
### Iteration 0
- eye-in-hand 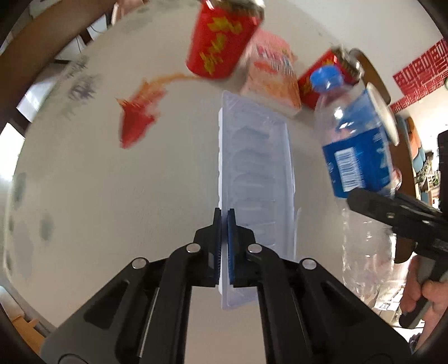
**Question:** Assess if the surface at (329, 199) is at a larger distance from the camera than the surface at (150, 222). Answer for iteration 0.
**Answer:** yes

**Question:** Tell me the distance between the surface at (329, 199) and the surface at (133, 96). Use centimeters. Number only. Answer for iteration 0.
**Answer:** 27.1


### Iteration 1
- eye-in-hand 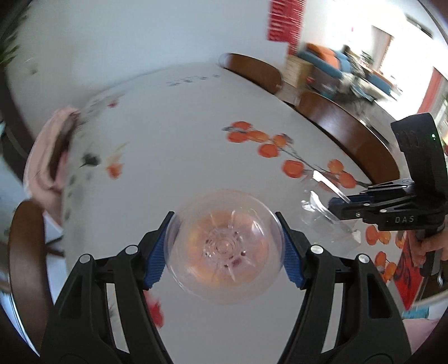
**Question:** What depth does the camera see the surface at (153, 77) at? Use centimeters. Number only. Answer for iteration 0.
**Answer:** 16.0

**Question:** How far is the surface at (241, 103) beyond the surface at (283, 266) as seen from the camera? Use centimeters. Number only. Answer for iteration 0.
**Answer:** 9.0

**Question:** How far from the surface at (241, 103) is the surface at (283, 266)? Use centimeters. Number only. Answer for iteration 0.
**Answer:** 14.1

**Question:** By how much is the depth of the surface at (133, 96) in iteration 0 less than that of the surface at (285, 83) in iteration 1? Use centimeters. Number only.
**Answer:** 225.8

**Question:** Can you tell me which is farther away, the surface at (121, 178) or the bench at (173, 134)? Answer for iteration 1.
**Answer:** bench at (173, 134)

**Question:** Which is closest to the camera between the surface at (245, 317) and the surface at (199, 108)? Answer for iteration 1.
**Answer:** surface at (245, 317)

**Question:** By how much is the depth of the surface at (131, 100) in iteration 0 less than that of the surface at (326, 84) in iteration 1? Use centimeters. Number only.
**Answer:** 190.1

